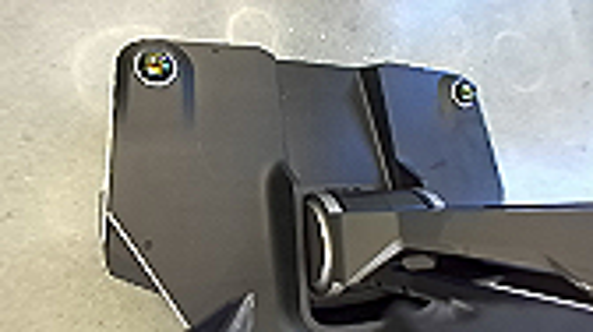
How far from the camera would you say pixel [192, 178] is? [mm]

roughly 420 mm

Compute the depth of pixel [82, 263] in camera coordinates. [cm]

roughly 64.2 cm

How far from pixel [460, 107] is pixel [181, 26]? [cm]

roughly 64.4 cm

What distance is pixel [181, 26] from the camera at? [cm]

roughly 75.9 cm

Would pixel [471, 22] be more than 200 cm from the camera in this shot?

no

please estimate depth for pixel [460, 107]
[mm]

roughly 616 mm

